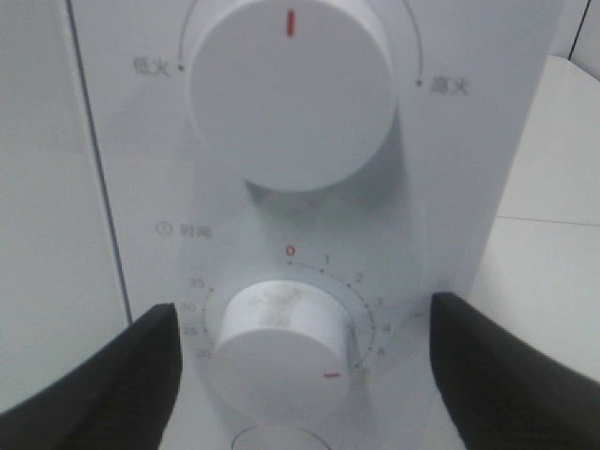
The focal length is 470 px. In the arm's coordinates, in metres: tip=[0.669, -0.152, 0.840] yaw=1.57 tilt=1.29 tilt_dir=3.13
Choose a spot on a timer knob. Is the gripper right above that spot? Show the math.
Timer knob: pixel (282, 348)
Where the gripper would land: (300, 329)
Error right in the picture ≈ -0.005 m
Error up in the picture ≈ -0.007 m
Picture right, in the arm's axes = (cos(yaw), sin(yaw)) = (cos(1.57), sin(1.57)) = (0.001, 1.000)
Picture up, in the arm's axes = (-sin(yaw), cos(yaw)) = (-1.000, 0.001)
Move = error right × picture right + error up × picture up = -0.005 × (0.001, 1.000) + (-0.007) × (-1.000, 0.001) = (0.007, -0.005) m
New position = tip + move = (0.669, -0.152) + (0.007, -0.005) = (0.676, -0.157) m
Distance to move = √(0.007² + (-0.005)²) = 0.009 m
Lined up (within 0.02 m)? 0.009 < 0.02, so yes
